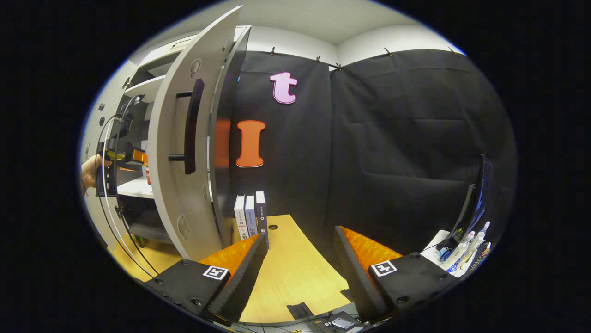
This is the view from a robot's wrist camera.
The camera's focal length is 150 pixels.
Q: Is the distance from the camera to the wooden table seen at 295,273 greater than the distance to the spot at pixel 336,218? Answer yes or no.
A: no
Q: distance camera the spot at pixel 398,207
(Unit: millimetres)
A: 707 mm
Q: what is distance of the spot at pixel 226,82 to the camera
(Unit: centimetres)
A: 36.9 cm
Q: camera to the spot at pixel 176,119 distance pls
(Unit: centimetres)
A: 15.4 cm
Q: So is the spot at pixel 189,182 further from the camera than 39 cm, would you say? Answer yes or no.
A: no
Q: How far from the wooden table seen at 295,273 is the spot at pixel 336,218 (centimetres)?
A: 69.0 cm
